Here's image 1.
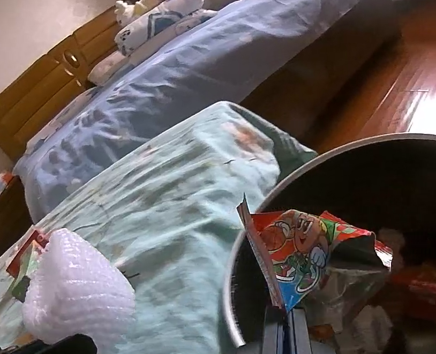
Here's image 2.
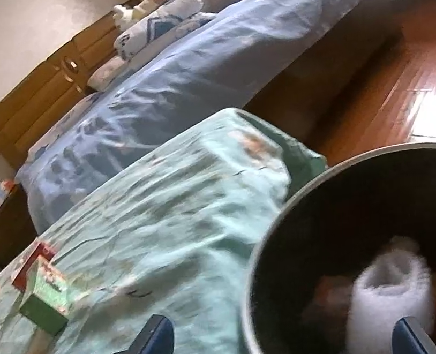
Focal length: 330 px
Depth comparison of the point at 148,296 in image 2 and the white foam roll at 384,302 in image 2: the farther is the point at 148,296 in image 2.
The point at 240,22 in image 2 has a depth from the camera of 939 mm.
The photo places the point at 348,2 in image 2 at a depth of 1163 mm.
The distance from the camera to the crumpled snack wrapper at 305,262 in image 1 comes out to 110 mm.
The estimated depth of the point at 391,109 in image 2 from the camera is 1076 mm.
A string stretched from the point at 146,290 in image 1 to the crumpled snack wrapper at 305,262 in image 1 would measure 156 mm.
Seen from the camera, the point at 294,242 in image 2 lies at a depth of 242 mm.
